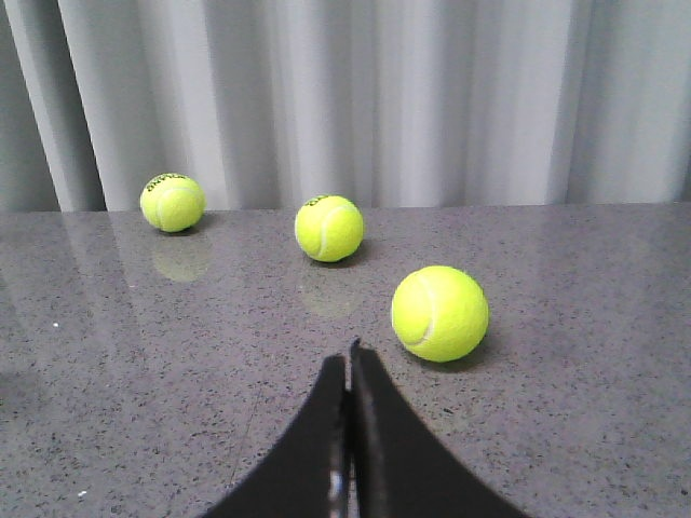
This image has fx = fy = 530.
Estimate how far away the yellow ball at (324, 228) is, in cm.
52.2
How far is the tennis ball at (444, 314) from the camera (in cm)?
36.1
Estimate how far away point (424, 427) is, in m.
0.083
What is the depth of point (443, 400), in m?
0.344
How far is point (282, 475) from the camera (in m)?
0.071
